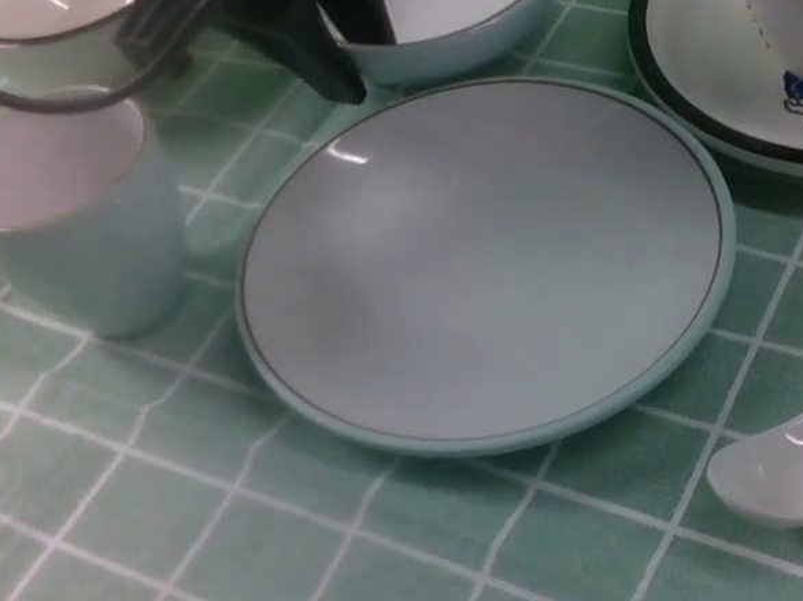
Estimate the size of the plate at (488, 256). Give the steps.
Physical span ≈ 18.0 cm
Edges: (241, 267), (731, 267)
Span in pixels = 731 - 241 = 490 px
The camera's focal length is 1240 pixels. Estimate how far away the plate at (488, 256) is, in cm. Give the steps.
Depth = focal length · physical span / span in pixels = 1240 · 18.0 / 490 = 45.6 cm
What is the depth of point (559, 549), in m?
0.388
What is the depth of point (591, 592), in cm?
37.8
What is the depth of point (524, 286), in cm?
45.1
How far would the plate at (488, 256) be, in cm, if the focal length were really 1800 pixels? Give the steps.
Depth = focal length · physical span / span in pixels = 1800 · 18.0 / 490 = 66.1 cm
